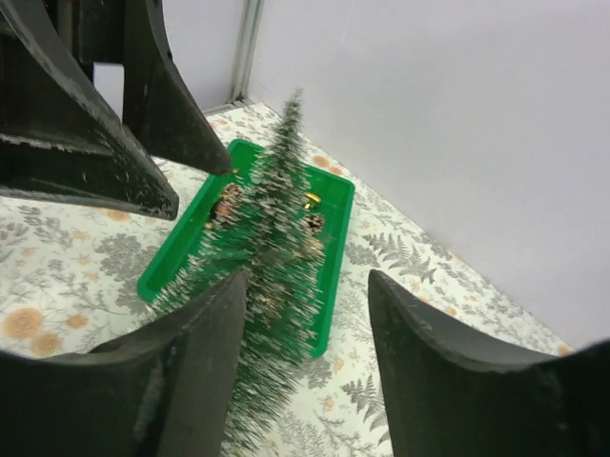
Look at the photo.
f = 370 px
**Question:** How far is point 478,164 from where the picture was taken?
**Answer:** Depth: 66.2 centimeters.

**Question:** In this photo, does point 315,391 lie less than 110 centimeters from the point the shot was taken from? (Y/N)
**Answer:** Y.

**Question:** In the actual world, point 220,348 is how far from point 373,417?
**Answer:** Approximately 45.3 centimeters.

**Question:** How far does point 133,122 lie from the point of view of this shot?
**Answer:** 24.1 centimeters from the camera.

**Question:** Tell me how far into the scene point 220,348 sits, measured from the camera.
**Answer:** About 10.8 centimeters from the camera.

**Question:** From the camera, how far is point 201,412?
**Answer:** I'd estimate 9.0 centimeters.

